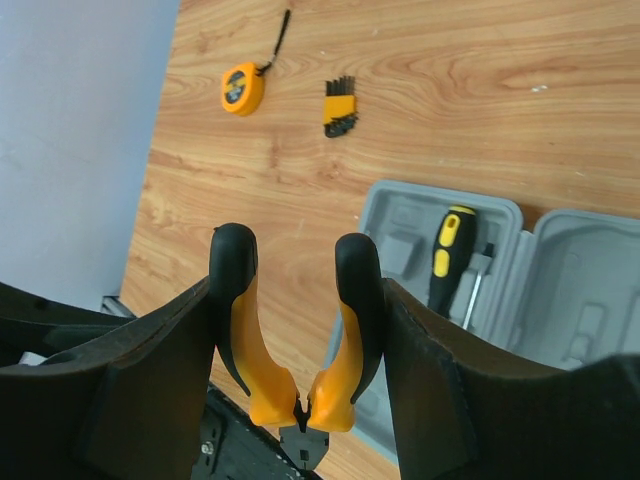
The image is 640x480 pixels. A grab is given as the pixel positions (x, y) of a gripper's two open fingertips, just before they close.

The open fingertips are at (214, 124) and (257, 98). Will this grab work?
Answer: No

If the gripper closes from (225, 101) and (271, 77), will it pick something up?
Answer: Yes

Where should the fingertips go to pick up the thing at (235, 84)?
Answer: [[233, 118], [262, 60]]

